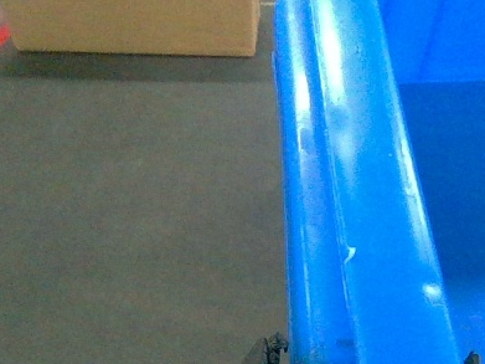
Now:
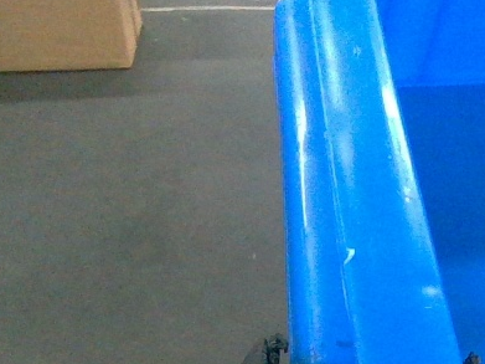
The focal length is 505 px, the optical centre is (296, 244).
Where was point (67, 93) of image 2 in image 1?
[199, 77]
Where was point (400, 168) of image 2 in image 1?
moved
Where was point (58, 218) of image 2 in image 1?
[202, 185]
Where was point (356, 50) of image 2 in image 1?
moved
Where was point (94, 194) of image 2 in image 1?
[232, 167]
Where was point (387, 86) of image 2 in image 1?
moved
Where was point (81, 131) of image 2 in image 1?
[215, 110]
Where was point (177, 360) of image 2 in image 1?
hidden
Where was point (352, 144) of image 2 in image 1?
moved
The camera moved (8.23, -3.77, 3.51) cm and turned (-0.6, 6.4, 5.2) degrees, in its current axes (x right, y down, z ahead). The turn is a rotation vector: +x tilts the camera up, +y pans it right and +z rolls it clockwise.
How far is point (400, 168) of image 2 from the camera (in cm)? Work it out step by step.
Same point in image 1: it moved, so can't triangulate
Depth by eye ≈ 9.0 cm
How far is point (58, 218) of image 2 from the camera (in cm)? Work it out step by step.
Same point in image 1: (202, 185)
Lens distortion: small
Without the rotation = (202, 185) rotated by (0.6, -6.4, -5.2) degrees = (137, 190)
Shift in x = 137 - 58 = 79 px
Pixels from centre = 137 - 296 = -159 px
Depth = (focal length · move right - pixels from centre · move ahead) / shift = (505 · 8.23 - (-159) · 3.51) / 79 = (4156.15 - (-558.09)) / 79 = 4714.24 / 79 = 59.7 cm
